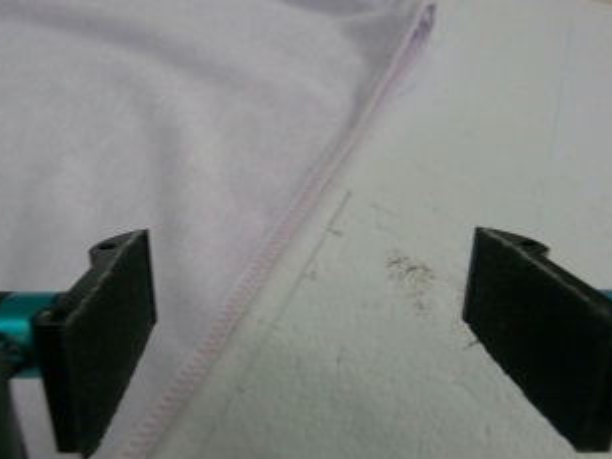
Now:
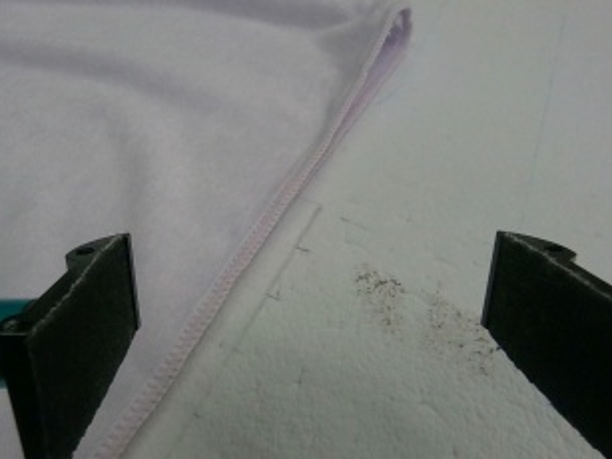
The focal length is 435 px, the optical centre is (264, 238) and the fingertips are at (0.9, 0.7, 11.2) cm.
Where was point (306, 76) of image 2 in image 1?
[331, 61]
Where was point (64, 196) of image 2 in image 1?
[91, 163]
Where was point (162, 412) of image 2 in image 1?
[206, 385]
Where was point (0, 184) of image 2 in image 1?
[20, 146]
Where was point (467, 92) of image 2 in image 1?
[485, 91]
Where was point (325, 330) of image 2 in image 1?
[361, 311]
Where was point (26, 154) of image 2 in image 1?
[46, 117]
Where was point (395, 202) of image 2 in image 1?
[422, 192]
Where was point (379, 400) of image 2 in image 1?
[415, 379]
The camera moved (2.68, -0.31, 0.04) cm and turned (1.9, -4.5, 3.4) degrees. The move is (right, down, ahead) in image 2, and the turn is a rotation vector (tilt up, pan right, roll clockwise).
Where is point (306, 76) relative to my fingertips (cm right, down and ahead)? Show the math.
In image 1: (331, 61)
Lens distortion: small
Without the rotation = (331, 61) rotated by (-1.9, 4.5, -3.4) degrees = (355, 71)
Shift in x = 355 − 306 = 49 px
Pixels from centre = 355 − 264 = 91 px
Depth = (focal length × move right − pixels from centre × move ahead) ÷ shift = (435 × 2.68 − 91 × 0.04) ÷ 49 = (1165.8 − 3.64) ÷ 49 = 1162.16 ÷ 49 = 23.7 cm
Right of the camera = (x − centre x) × depth ÷ focal length = (306 − 264) × 23.7 ÷ 435 = 2.3 cm
Down from the camera = (y − centre y) × depth ÷ focal length = (76 − 238) × 23.7 ÷ 435 = -8.8 cm
Offset = (right, down, depth) − fingertips = (2.3, -8.8, 23.7) − (0.9, 0.7, 11.2) = (1.4, -9.5, 12.5) cm
Between the fingers? no
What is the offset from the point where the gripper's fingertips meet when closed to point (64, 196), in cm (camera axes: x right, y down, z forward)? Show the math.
In image 1: (91, 163)
Lens distortion: small
Without the rotation = (91, 163) rotated by (-1.9, 4.5, -3.4) degrees = (127, 189)
Shift in x = 127 − 64 = 63 px
Pixels from centre = 127 − 264 = -137 px
Depth = (focal length × move right − pixels from centre × move ahead) ÷ shift = (435 × 2.68 − (-137) × 0.04) ÷ 63 = (1165.8 − (-5.48)) ÷ 63 = 1171.28 ÷ 63 = 18.6 cm
Right of the camera = (x − centre x) × depth ÷ focal length = (64 − 264) × 18.6 ÷ 435 = -8.6 cm
Down from the camera = (y − centre y) × depth ÷ focal length = (196 − 238) × 18.6 ÷ 435 = -1.8 cm
Offset = (right, down, depth) − fingertips = (-8.6, -1.8, 18.6) − (0.9, 0.7, 11.2) = (-9.5, -2.5, 7.4) cm
Between the fingers? no
